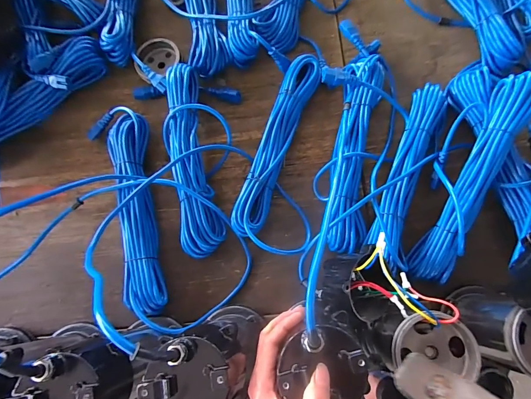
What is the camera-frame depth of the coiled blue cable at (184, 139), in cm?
56.1
